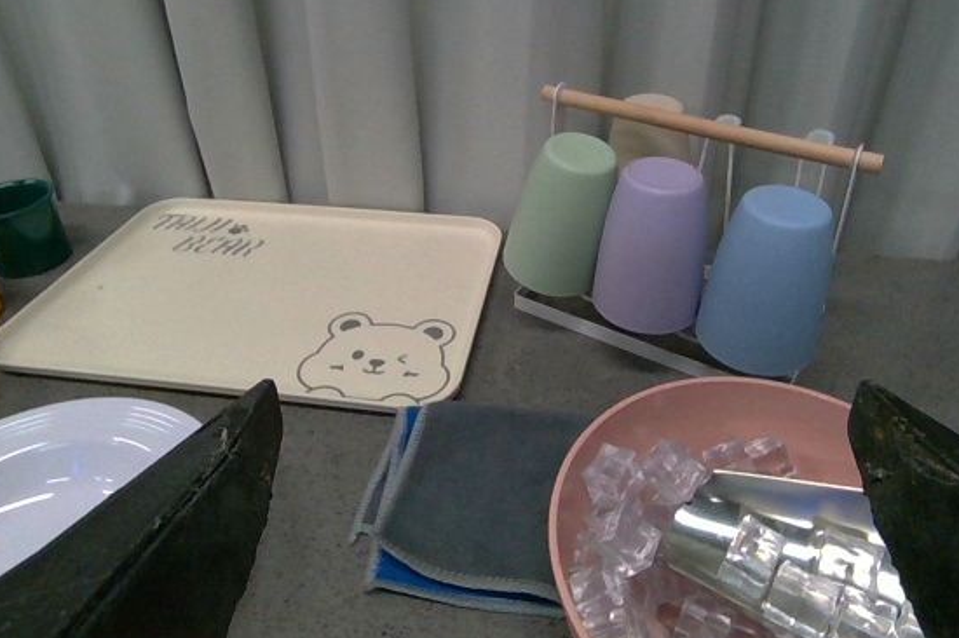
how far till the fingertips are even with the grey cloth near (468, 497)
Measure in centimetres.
20.6
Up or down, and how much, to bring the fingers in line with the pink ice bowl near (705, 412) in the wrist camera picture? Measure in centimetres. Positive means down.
19.9
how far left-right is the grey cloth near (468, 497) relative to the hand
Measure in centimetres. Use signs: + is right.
-2.4
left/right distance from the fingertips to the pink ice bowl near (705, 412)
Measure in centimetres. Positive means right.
10.7
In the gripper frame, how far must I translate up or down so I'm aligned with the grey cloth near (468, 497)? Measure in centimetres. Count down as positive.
26.8
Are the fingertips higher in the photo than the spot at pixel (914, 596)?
yes
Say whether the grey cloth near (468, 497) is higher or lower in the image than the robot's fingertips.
lower
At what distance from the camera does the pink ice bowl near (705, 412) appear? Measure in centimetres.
37.8
